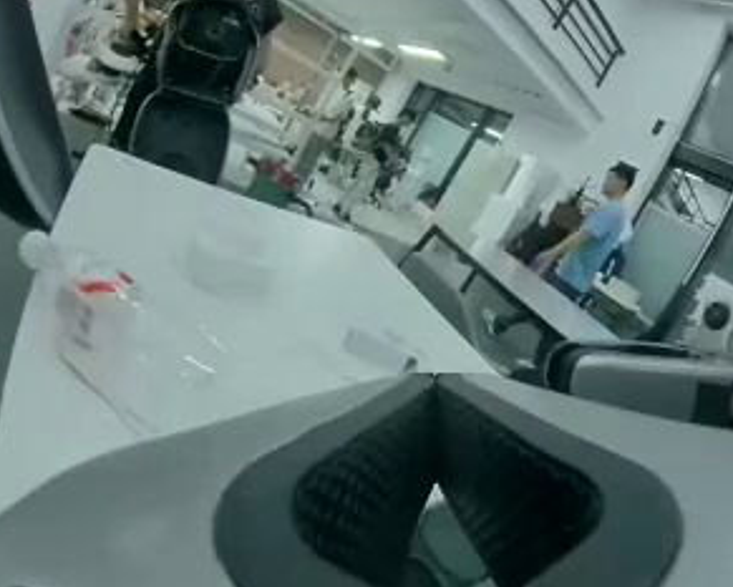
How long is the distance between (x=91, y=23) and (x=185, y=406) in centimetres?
309.3

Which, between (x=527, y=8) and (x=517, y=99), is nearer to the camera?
(x=527, y=8)

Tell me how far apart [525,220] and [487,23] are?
2477mm

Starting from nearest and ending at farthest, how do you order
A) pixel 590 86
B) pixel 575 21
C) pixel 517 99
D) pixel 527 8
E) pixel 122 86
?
1. pixel 122 86
2. pixel 527 8
3. pixel 575 21
4. pixel 590 86
5. pixel 517 99

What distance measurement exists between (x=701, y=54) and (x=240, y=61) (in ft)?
16.914

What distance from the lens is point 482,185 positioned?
485.5cm

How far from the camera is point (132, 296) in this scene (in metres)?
0.334

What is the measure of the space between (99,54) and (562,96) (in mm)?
4472

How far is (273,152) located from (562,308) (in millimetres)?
2474

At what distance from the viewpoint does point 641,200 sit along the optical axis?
11.818 ft

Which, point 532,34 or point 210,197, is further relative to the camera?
point 532,34

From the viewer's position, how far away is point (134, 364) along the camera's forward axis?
1.124ft

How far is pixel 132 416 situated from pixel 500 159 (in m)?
5.162

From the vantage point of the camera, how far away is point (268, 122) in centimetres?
340.5

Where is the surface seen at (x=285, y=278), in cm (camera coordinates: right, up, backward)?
(-13.1, 2.2, -63.3)

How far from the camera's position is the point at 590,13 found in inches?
126.33

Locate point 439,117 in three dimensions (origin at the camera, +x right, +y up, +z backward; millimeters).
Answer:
(1170, 2873, -5702)

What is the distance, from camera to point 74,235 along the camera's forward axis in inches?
16.39

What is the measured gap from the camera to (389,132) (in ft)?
16.189

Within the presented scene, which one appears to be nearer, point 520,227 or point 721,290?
point 721,290

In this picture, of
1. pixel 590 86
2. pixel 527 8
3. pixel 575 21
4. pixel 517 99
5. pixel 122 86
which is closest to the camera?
pixel 122 86

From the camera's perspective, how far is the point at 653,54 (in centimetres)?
334.7

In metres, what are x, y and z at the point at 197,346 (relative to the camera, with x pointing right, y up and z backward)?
(-0.178, -0.060, -0.408)
